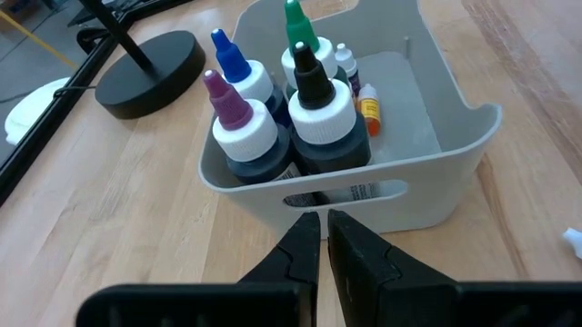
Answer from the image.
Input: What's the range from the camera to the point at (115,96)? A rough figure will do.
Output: 0.36 meters
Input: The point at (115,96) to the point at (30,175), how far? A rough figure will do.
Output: 0.15 meters
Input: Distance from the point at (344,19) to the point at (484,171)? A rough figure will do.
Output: 0.17 meters
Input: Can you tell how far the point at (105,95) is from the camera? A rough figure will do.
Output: 0.37 meters
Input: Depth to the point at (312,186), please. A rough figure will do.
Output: 0.13 meters
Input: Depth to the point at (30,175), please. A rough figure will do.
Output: 0.37 meters
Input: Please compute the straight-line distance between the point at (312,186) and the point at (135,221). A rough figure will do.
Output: 0.20 meters
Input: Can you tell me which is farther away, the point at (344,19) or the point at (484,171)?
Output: the point at (344,19)
